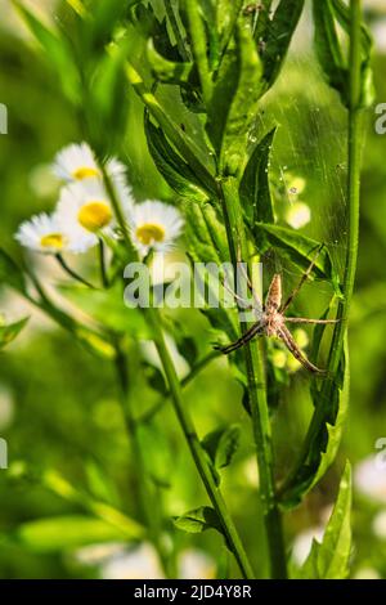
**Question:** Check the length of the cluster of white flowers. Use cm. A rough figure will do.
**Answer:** 4 cm

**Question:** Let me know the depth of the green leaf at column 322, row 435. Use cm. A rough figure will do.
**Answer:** 30 cm

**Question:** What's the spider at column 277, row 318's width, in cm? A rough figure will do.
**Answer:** 3 cm

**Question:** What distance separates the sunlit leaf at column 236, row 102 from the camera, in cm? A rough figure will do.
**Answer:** 27 cm

